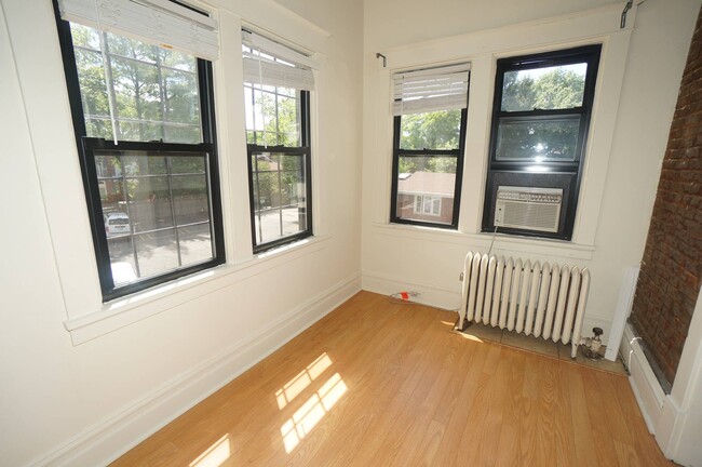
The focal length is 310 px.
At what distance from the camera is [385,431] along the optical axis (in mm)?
1790

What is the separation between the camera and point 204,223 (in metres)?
1.99

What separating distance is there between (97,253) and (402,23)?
312 centimetres

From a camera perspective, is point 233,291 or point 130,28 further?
point 233,291

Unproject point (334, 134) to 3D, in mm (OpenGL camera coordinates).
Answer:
(-157, 930, -2930)

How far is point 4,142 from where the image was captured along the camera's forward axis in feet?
3.78

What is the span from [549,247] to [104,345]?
3.17 m

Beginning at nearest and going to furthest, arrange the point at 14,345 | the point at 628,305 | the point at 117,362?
the point at 14,345 < the point at 117,362 < the point at 628,305

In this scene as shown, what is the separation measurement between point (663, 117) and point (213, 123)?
10.1 ft

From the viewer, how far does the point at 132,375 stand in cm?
164

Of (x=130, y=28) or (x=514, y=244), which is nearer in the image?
(x=130, y=28)

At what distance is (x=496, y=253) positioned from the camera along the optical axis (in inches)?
115

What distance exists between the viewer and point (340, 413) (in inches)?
75.5

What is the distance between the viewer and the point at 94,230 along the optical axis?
148 cm

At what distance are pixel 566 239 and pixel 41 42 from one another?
3497 mm

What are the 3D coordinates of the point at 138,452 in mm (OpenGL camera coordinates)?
(-1115, -1149, -1637)

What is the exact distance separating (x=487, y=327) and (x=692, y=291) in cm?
145

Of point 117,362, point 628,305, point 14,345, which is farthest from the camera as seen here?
point 628,305

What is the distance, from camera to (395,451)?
167cm

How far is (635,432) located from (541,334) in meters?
0.89

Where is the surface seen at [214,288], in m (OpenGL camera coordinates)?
(-0.88, -0.35, -2.00)

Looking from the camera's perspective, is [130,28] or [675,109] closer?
[130,28]

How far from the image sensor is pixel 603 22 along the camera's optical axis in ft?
7.42
